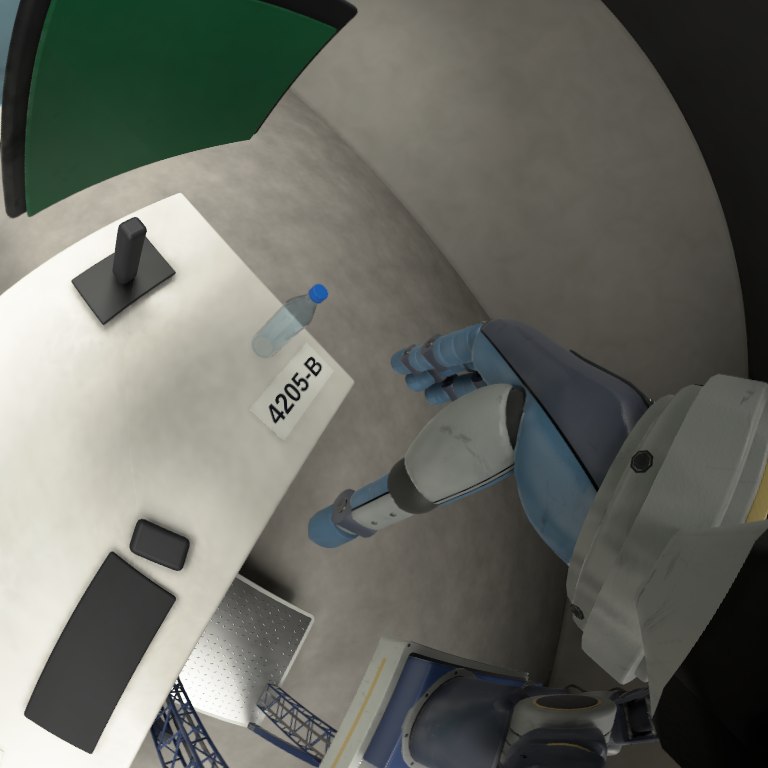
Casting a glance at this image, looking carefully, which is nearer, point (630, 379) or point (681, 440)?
point (681, 440)

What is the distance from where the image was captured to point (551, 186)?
261.9cm

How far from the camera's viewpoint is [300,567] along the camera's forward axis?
4.380ft

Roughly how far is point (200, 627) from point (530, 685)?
0.639 metres

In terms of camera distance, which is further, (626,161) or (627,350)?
(627,350)

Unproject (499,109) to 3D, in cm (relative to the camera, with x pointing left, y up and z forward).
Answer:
(-112.9, 268.3, 227.9)

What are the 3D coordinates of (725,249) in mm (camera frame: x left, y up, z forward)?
(-3814, 1502, 1998)

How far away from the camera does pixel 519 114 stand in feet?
7.352

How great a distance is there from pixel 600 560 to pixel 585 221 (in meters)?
3.791

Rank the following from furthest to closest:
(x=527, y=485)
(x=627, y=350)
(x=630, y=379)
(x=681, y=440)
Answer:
(x=630, y=379), (x=627, y=350), (x=527, y=485), (x=681, y=440)

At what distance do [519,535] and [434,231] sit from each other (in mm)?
3390

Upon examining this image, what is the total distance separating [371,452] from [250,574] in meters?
0.970

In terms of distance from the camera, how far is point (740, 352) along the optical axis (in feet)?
8.243

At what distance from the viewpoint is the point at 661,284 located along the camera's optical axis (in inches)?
105.68

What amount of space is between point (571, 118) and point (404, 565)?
13.174 ft

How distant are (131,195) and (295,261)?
1.128 m

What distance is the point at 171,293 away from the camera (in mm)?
623

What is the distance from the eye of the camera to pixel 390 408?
211.9 cm

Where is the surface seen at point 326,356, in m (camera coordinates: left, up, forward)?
(0.159, 0.076, 0.899)

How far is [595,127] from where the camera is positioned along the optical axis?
2.004 meters

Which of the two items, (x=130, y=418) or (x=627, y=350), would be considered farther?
(x=627, y=350)

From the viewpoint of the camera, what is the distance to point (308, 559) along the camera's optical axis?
137.9 cm

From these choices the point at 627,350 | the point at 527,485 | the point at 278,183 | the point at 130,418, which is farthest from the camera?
the point at 627,350
